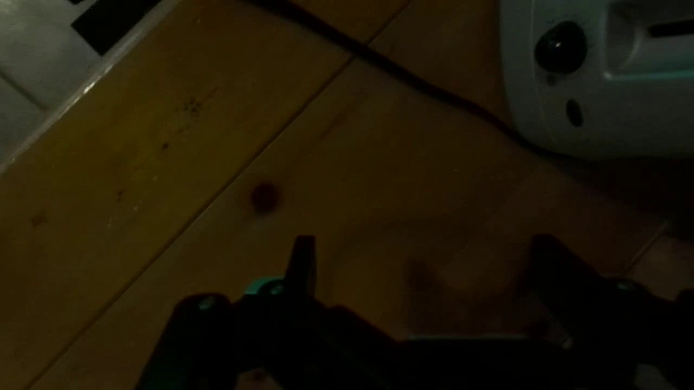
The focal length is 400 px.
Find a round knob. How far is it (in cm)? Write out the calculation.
Position in the image: (562, 44)
Edge pixels: (549, 30), (576, 70)
Size in the image = √((576 - 549)² + (70 - 30)²) = 48 px
Actual size ≈ 2.5 cm
Depth = focal length · actual size / size in the image = 400 · 2.5 / 48 = 20.8 cm
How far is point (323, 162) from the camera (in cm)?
24.9
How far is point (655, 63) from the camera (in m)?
0.184
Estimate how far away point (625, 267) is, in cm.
36.0
